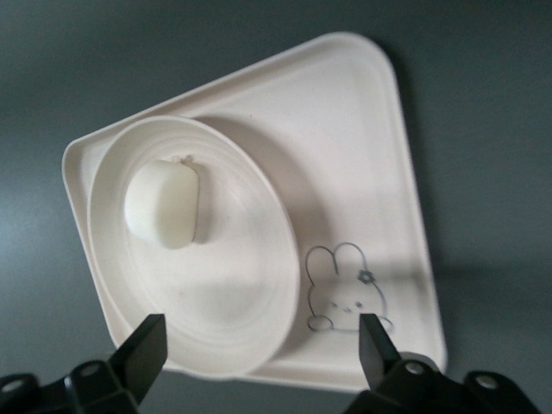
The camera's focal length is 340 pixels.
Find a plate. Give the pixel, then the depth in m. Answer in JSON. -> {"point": [216, 293], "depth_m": 0.275}
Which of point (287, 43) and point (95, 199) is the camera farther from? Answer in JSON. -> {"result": "point (95, 199)"}
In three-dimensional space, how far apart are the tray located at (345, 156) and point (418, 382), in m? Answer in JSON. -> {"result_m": 0.137}
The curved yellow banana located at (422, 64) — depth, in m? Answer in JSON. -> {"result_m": null}
